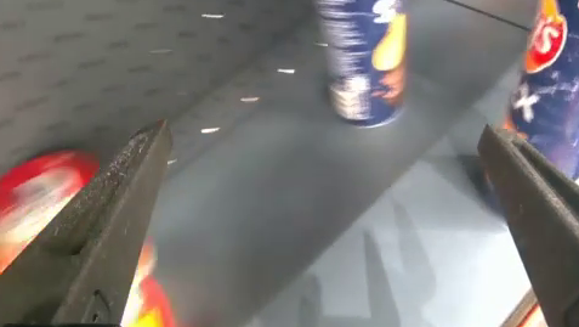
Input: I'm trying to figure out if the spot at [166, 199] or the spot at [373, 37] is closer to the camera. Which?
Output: spot at [373, 37]
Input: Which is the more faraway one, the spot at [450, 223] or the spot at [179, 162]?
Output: spot at [179, 162]
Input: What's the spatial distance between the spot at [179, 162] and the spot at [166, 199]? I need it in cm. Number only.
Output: 4.2
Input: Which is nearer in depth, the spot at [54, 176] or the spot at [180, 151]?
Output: spot at [54, 176]
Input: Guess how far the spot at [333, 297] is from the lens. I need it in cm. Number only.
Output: 28.6
